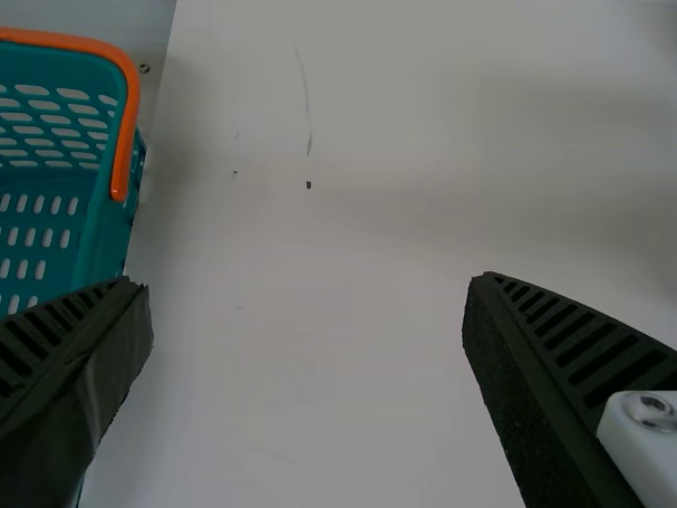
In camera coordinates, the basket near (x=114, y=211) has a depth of 11.0 inches.
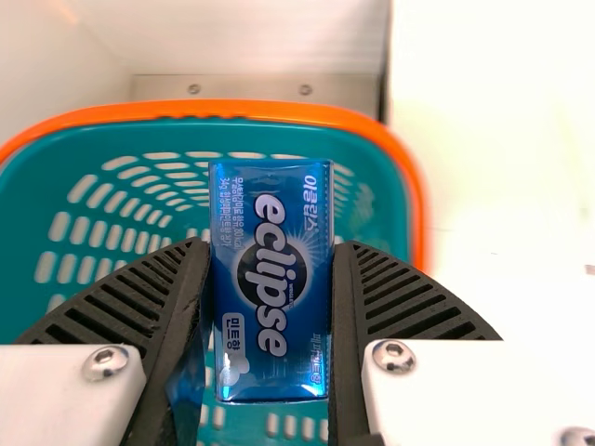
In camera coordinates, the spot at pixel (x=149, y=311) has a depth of 3.4 inches.
